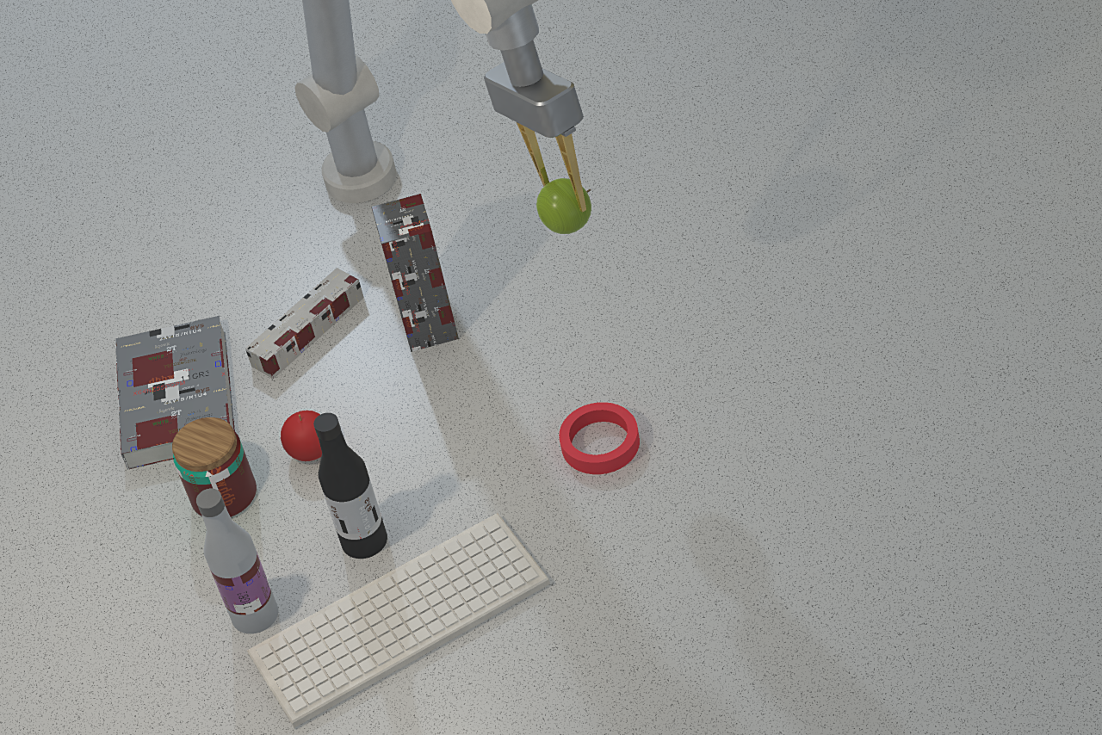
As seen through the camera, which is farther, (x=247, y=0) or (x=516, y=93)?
(x=247, y=0)

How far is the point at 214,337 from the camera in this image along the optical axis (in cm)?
310.6

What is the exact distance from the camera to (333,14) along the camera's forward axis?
3.031 metres

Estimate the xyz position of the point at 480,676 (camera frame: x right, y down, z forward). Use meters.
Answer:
(-0.084, 0.371, 2.703)

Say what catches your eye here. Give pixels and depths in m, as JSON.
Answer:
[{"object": "bottle", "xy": [236, 567], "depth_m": 2.699}]

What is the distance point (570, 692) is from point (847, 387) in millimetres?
572

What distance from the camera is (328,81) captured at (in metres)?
3.143

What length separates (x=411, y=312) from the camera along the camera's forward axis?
9.937 ft

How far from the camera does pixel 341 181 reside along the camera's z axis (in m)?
3.285

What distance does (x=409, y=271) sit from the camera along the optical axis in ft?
9.760

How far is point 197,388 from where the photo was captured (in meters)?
3.045

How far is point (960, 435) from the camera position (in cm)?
284.9

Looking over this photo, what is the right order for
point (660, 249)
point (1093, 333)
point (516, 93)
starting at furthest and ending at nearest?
1. point (660, 249)
2. point (1093, 333)
3. point (516, 93)

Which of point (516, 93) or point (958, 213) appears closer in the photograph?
point (516, 93)

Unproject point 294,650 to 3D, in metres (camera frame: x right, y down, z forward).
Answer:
(-0.312, 0.345, 2.747)

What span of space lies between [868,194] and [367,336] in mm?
729

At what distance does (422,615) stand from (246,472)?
325 mm

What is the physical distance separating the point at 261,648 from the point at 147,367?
1.688 feet
